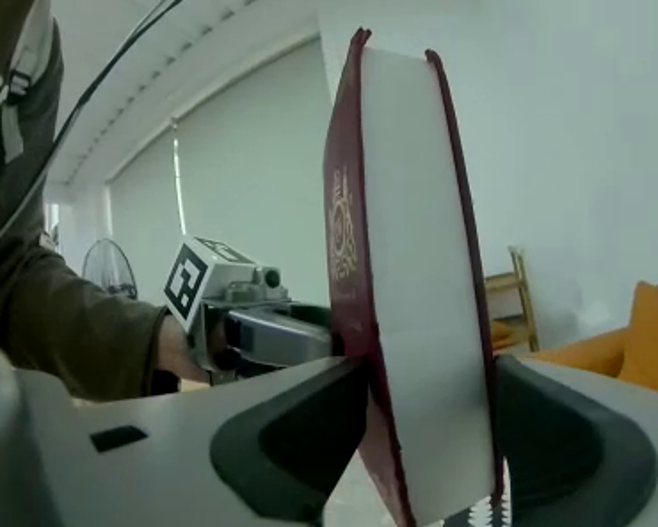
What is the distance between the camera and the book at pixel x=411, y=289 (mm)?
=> 97 millimeters.
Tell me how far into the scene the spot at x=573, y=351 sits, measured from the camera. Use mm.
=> 477 millimeters.
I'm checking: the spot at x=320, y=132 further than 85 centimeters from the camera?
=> Yes.
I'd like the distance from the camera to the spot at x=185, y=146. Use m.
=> 2.235 meters.
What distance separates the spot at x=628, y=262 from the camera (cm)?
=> 53.9 centimeters.
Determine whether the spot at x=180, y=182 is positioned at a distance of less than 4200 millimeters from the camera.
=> Yes.
